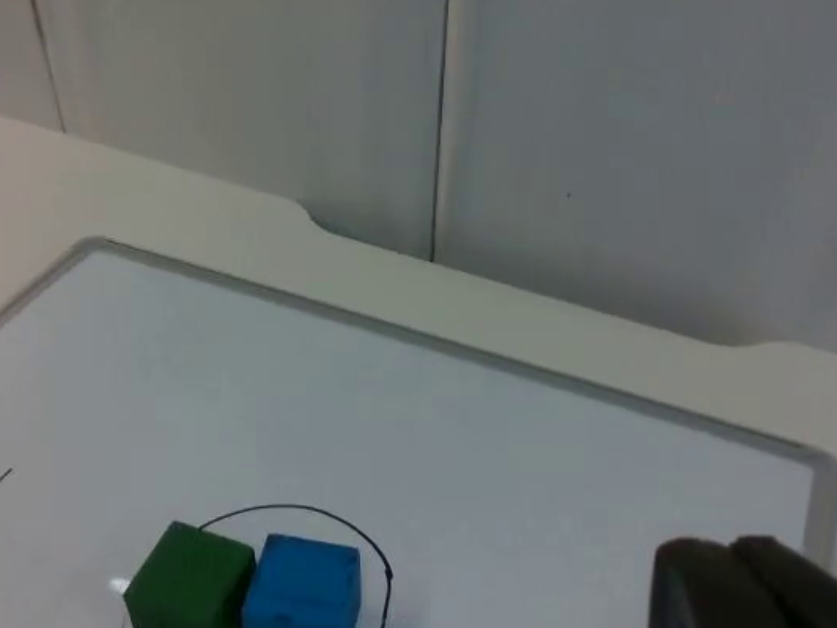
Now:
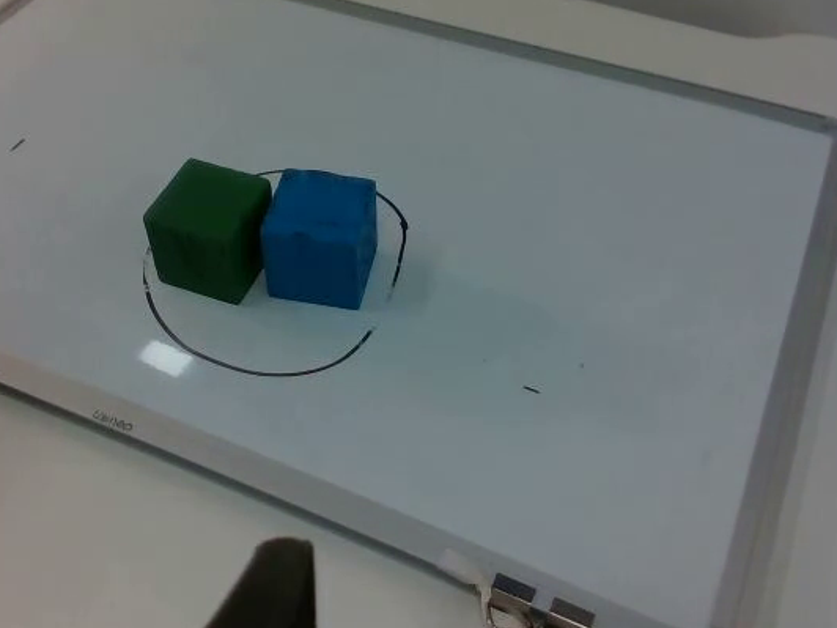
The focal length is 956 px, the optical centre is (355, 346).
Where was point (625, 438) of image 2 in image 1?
out of view
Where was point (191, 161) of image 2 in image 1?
[174, 525]
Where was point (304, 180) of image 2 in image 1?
[289, 549]
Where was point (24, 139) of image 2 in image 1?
[12, 465]
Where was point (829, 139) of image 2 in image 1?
[810, 471]
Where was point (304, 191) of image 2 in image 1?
[288, 562]
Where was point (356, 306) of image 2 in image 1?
out of view
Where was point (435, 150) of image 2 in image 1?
[420, 479]
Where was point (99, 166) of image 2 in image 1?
[86, 497]
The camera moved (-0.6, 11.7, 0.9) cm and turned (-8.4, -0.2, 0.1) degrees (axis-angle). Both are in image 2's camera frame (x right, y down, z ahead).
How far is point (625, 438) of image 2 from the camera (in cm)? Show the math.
In image 1: out of view, so can't triangulate
Depth by eye ~ 45.2 cm
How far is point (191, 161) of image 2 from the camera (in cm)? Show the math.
In image 1: (174, 525)
Lens distortion: small
Corrected for the turn = (174, 525) rotated by (8.4, 0.2, -0.1) degrees = (181, 383)
Shift in y = 383 - 161 = 222 px
Pixels from centre = 383 - 346 = 37 px
Depth = (focal length * move down - pixels from centre * move ahead) / shift = (956 * 11.7 - 37 * 0.9) / 222 = (11185.2 - 33.3) / 222 = 11151.9 / 222 = 50.2 cm
